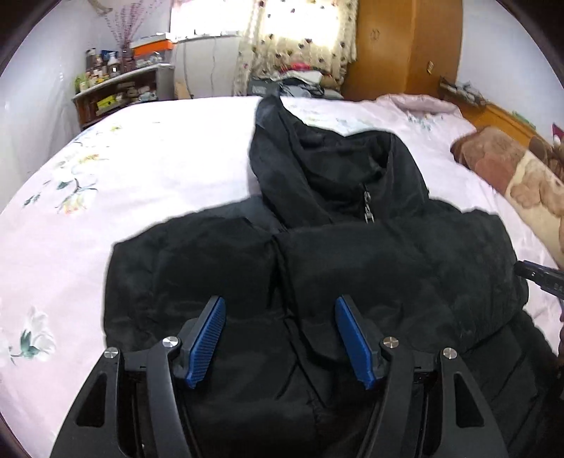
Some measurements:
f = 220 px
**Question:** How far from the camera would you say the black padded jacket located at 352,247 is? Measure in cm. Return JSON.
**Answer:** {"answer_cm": 13}

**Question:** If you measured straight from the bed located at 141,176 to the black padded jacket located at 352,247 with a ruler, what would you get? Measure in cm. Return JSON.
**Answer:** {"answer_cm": 31}

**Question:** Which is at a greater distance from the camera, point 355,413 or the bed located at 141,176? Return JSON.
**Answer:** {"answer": "bed located at 141,176"}

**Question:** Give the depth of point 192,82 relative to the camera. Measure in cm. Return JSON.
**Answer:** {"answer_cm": 128}

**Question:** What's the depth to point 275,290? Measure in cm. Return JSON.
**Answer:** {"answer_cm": 13}

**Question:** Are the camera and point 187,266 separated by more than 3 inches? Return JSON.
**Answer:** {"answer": true}

